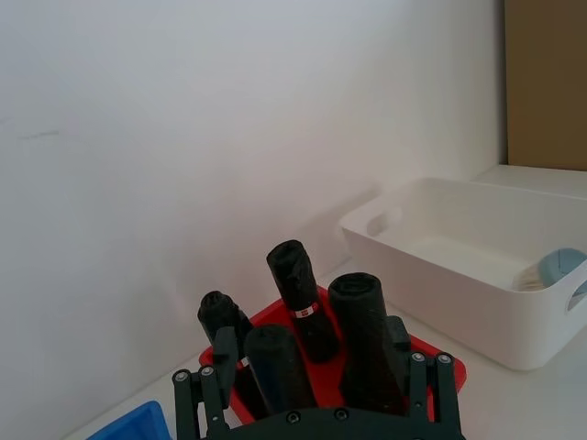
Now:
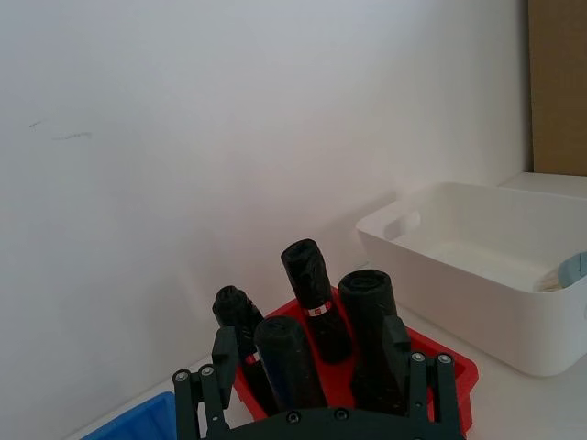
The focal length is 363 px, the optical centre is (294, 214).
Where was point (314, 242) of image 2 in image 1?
[299, 243]
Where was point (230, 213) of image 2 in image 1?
[212, 213]
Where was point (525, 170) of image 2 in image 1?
[500, 162]
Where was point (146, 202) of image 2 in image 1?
[123, 204]
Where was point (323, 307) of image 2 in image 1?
[310, 308]
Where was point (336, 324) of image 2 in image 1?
[323, 325]
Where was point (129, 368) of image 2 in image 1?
[110, 376]
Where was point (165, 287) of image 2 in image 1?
[146, 292]
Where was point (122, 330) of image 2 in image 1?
[101, 338]
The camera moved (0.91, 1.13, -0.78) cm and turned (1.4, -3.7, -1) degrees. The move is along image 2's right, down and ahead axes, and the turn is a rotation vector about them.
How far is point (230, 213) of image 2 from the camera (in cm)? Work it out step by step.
Match in image 1: (212, 213)
Lens distortion: small
With the camera's turn undone = (212, 213) rotated by (-1.4, 3.7, 1) degrees = (236, 221)
Disparity in y = 221 - 213 = 8 px, too small to triangulate
Depth by eye ≈ 52.3 cm
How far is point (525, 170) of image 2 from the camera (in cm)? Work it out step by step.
Match in image 1: (500, 162)
Lens distortion: small
With the camera's turn undone = (500, 162) rotated by (-1.4, 3.7, 1) degrees = (532, 173)
Disparity in x = 532 - 525 = 7 px, too small to triangulate
Depth by eye ≈ 83.8 cm
